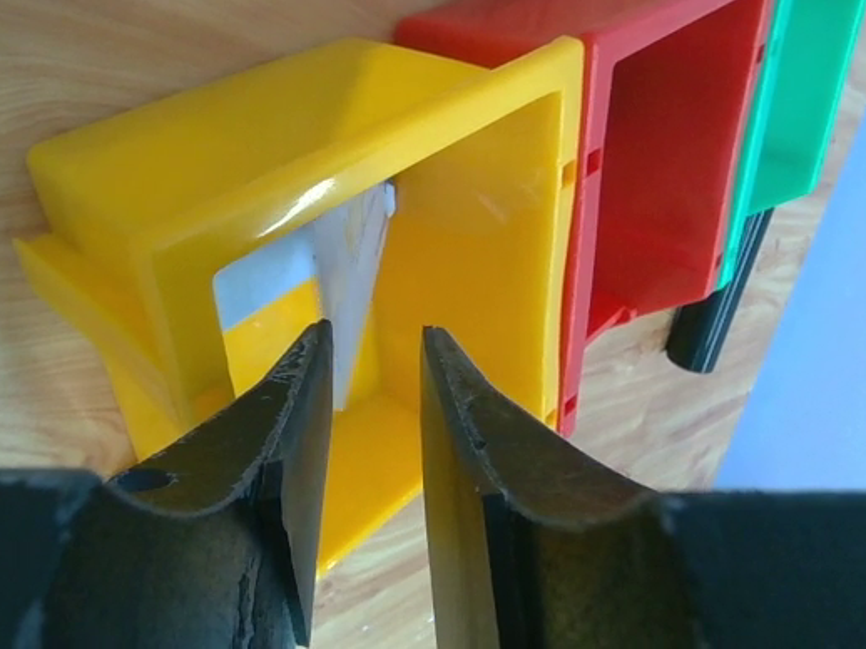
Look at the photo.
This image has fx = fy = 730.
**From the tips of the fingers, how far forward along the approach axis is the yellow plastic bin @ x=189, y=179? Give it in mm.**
18

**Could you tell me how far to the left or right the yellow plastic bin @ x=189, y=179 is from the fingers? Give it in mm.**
left by 36

